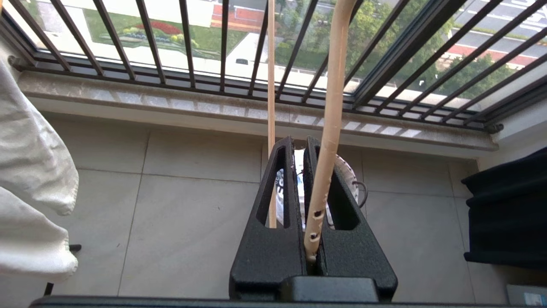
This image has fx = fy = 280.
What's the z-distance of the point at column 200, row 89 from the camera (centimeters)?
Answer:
119.8
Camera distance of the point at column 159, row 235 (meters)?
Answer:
1.276
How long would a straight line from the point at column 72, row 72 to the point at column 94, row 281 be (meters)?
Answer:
0.875
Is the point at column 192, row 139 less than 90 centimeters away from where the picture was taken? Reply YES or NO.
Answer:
NO
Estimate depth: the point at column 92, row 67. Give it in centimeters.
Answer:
112.6
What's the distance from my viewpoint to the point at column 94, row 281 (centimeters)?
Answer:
117.4
